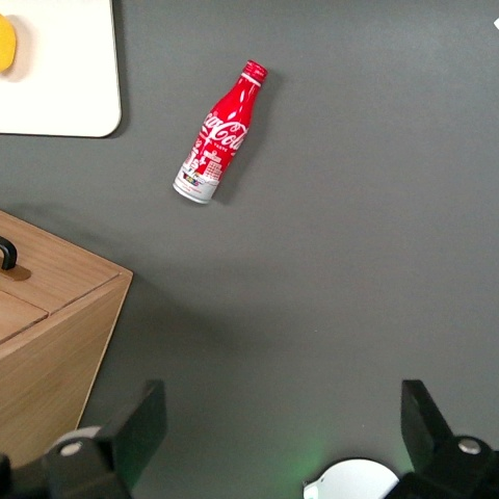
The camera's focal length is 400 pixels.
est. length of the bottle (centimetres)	18.6
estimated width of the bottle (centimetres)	5.2
